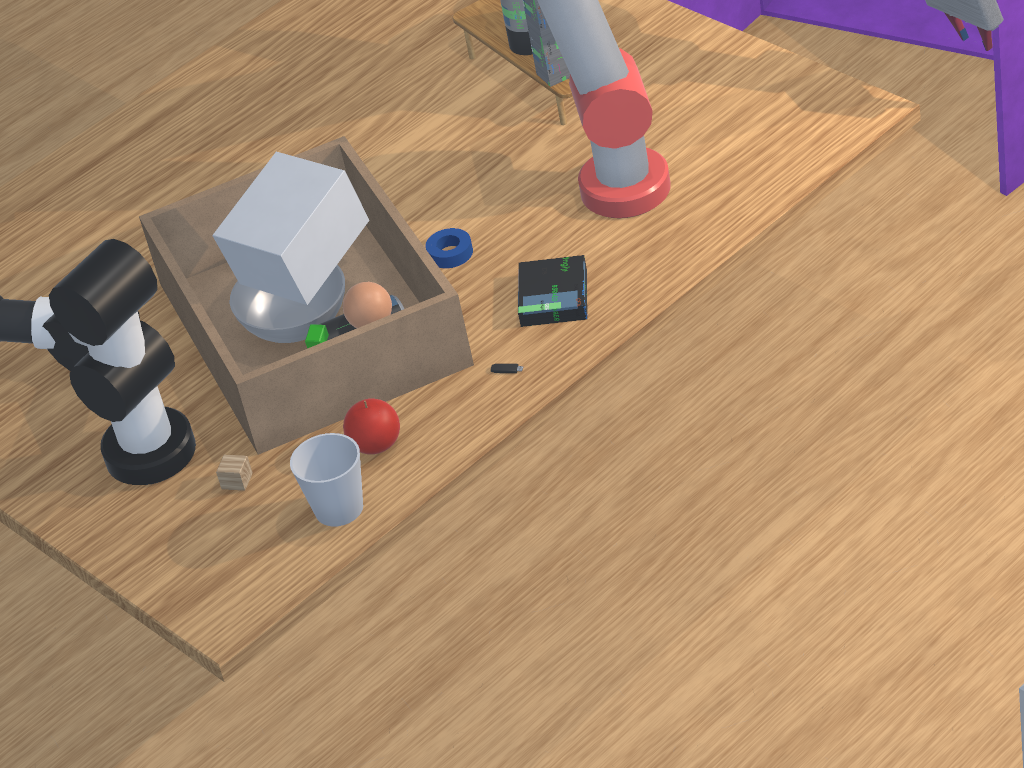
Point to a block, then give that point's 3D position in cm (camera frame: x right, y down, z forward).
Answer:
[316,335], at (-24.7, -6.1, 343.7)

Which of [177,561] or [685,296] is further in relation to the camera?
[685,296]

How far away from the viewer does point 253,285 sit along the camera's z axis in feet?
11.581

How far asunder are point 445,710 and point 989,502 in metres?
0.871

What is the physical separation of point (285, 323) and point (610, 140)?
492 mm

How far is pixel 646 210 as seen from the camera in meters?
3.651

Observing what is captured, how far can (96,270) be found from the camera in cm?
322.4

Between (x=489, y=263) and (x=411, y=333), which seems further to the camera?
(x=489, y=263)

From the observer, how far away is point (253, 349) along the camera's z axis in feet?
11.714

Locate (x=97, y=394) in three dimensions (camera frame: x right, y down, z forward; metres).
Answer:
(-0.508, 0.013, 3.329)

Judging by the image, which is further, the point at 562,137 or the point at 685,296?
the point at 562,137

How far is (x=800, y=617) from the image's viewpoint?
3.947 meters

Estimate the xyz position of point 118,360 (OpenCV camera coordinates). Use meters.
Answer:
(-0.477, -0.029, 3.297)

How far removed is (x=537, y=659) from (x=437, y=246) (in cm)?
67.9

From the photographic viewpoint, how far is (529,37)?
12.598ft

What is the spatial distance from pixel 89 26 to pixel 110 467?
2.200 meters

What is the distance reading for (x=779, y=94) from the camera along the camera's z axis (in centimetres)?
380.8

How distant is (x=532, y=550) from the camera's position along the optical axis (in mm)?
4135
